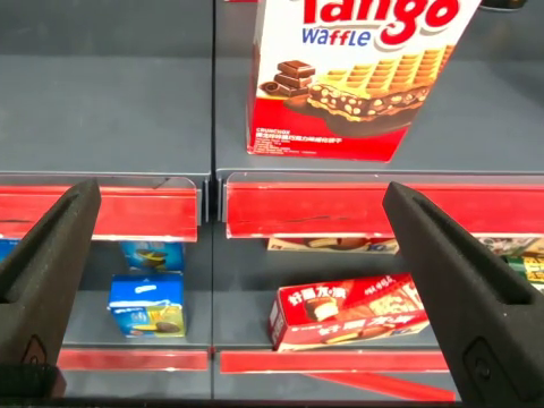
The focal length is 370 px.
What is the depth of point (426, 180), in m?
0.246
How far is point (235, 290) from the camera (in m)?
0.601
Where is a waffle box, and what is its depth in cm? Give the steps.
Pixel: (351, 56)
Endpoints: (252, 81), (435, 81)
Span in the image = 435 − 252 = 183 px
Physical span ≈ 9.7 cm
Depth = focal length × physical span / span in the image = 370 × 9.7 / 183 = 19.6 cm
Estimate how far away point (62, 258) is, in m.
0.093
